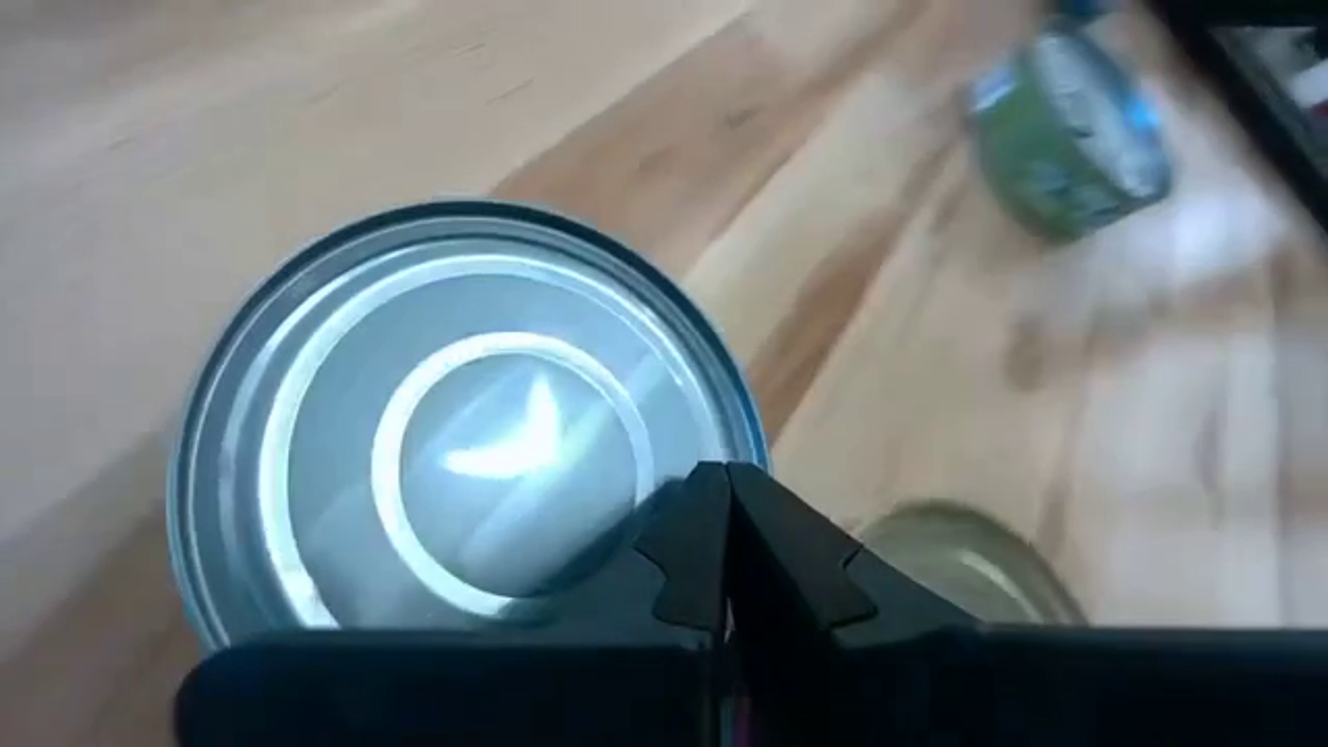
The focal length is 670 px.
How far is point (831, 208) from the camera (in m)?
0.195
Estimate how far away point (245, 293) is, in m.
0.111
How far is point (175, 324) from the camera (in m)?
0.104
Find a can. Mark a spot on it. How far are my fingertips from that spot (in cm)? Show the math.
Where the fingertips would meet: at (731, 498), depth ≈ 11.0 cm
Can: at (467, 380), depth ≈ 10.4 cm
Forward = object depth - fingertip depth = 10.4 - 11.0 = -0.6 cm
Right of the fingertips ≈ -4.1 cm
Down from the fingertips ≈ -1.9 cm
Distance = √(forward² + right² + down²) = √((-0.6)² + (-4.1)² + (-1.9)²) = 4.6 cm
